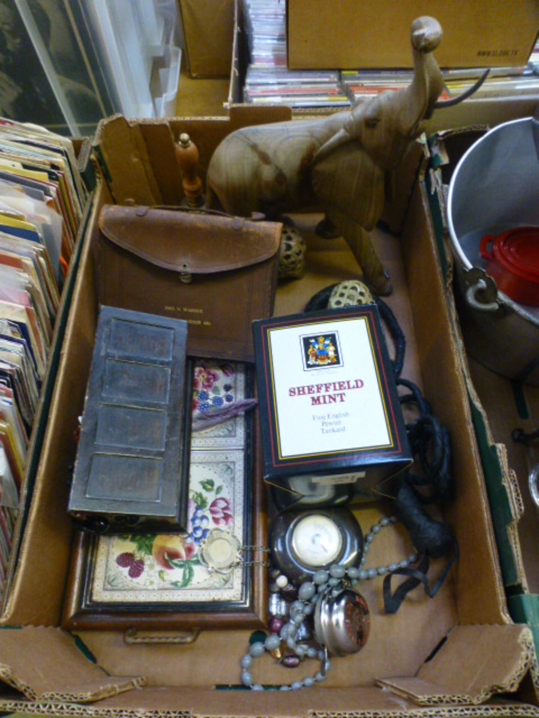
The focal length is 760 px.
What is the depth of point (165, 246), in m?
0.730
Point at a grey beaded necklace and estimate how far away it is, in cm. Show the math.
Pixel: (323, 617)
Endpoints: (253, 690), (396, 519)
Size in the image = sqrt((396 - 253)^2 + (690 - 519)^2) = 223 px
Actual size: about 19.3 cm
Depth = focal length * actual size / size in the image = 760 * 19.3 / 223 = 65.8 cm
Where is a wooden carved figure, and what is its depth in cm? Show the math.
Pixel: (333, 156)
Endpoints: (230, 212), (484, 74)
Size in the image = sqrt((484 - 230)^2 + (212 - 74)^2) = 289 px
Actual size: about 27.3 cm
Depth = focal length * actual size / size in the image = 760 * 27.3 / 289 = 71.8 cm
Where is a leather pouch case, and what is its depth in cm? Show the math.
Pixel: (191, 272)
Endpoints: (100, 236), (271, 304)
Size in the image = sqrt((271 - 100)^2 + (304 - 236)^2) = 184 px
Actual size: about 17.7 cm
Depth = focal length * actual size / size in the image = 760 * 17.7 / 184 = 73.1 cm
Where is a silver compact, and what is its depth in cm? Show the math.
Pixel: (342, 621)
Endpoints: (340, 591), (344, 655)
Size in the image = sqrt((344 - 340)^2 + (655 - 591)^2) = 64 px
Actual size: about 5.4 cm
Depth = focal length * actual size / size in the image = 760 * 5.4 / 64 = 64.1 cm
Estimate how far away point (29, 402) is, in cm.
66.1
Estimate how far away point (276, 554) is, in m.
0.684
